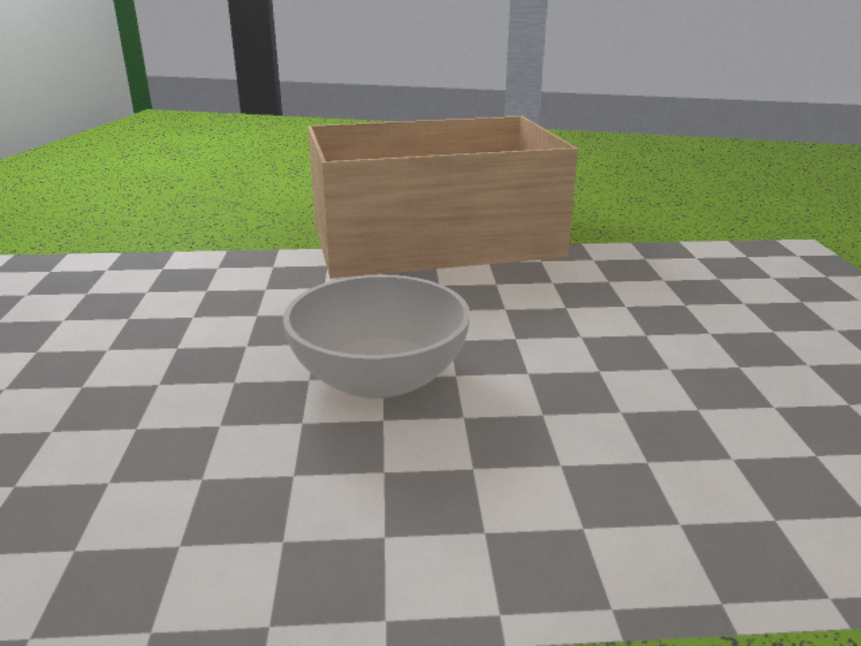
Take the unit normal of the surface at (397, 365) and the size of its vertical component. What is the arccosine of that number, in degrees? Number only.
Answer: 83
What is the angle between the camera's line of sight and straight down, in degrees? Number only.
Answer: 63
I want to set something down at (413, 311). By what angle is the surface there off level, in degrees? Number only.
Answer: 61
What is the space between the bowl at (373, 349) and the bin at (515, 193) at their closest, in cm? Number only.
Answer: 8.3
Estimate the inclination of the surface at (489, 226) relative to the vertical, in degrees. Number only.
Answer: 0
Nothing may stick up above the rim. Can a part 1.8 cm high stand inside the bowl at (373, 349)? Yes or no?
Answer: Yes
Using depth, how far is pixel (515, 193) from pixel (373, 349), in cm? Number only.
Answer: 16.2
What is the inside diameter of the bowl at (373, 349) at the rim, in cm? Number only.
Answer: 8.0
